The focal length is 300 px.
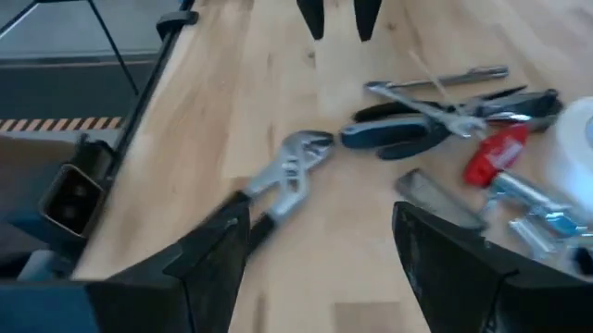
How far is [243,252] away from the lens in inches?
3.62

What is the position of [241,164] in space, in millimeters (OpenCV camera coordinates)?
(-47, -2, 262)

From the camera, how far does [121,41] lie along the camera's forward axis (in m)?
1.69

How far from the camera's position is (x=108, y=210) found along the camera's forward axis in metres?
0.24

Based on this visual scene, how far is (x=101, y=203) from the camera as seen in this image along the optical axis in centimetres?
24.0

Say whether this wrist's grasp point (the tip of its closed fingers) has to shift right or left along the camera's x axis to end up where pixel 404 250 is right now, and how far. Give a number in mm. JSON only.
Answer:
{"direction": "right", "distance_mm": 27}

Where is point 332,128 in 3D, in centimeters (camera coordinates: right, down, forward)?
(3.4, -3.6, 28.1)

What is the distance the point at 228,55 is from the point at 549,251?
0.36 metres

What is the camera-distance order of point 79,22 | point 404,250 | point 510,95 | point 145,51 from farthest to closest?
point 79,22 > point 145,51 > point 510,95 > point 404,250

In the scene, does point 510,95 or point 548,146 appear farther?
point 510,95

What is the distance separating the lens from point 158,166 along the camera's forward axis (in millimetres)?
267

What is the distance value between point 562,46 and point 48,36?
2.45 metres

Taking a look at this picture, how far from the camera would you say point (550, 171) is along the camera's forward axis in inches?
8.51

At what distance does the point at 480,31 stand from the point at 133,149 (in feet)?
1.35

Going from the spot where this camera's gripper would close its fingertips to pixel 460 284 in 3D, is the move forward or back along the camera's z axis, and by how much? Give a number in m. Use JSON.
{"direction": "back", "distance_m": 0.036}

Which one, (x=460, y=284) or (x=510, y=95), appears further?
(x=510, y=95)

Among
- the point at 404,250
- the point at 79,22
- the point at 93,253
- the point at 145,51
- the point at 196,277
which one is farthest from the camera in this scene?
the point at 79,22

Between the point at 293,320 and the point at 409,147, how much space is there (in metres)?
0.14

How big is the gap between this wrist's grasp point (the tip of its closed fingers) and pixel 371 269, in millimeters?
108

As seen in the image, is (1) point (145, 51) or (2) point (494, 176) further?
(1) point (145, 51)

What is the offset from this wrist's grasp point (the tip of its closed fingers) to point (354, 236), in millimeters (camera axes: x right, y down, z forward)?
(31, 31, 103)

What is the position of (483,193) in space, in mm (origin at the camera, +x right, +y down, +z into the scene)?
(143, 20, 226)

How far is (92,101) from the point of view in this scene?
1411mm

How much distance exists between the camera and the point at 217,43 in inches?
15.21

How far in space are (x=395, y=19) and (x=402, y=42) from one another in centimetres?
5.3

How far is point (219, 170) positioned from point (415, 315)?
182 mm

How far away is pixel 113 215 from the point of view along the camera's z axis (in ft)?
0.78
